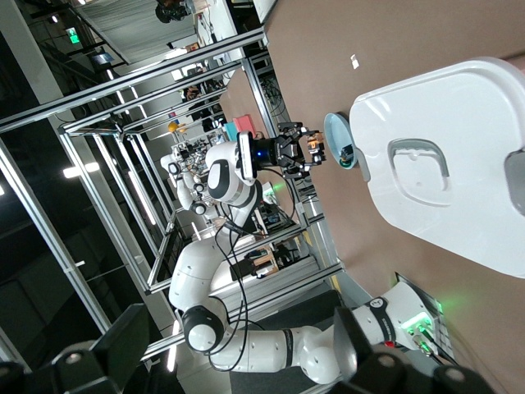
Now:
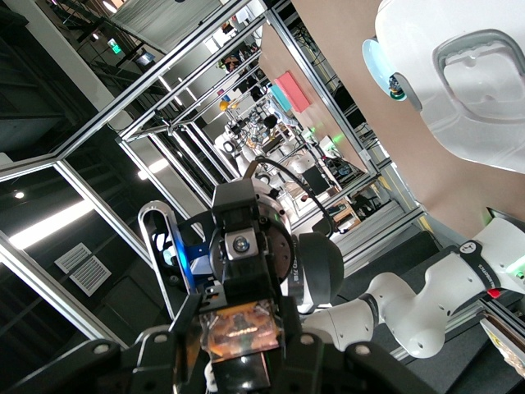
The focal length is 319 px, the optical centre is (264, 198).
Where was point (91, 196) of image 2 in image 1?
[18, 181]
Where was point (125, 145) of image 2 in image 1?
[66, 138]
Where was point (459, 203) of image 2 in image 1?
[374, 265]
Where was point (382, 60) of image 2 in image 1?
[339, 133]
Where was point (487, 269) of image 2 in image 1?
[388, 323]
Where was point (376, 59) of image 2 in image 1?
[334, 130]
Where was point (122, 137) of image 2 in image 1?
[66, 129]
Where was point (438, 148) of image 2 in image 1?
[367, 215]
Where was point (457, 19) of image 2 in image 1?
[410, 127]
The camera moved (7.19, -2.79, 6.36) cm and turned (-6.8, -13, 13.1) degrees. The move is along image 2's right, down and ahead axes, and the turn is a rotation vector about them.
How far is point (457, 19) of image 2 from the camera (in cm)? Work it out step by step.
Match in image 1: (410, 127)
Lens distortion: small
Without the rotation = (410, 127) rotated by (6.8, 13, -13.1) degrees = (488, 26)
Shift in x = 488 - 457 = 31 px
Pixels from centre = 488 - 264 = 224 px
Depth = (focal length * move right - pixels from centre * move ahead) / shift = (319 * 7.19 - 224 * 6.36) / 31 = (2293.61 - 1424.64) / 31 = 868.97 / 31 = 28.0 cm
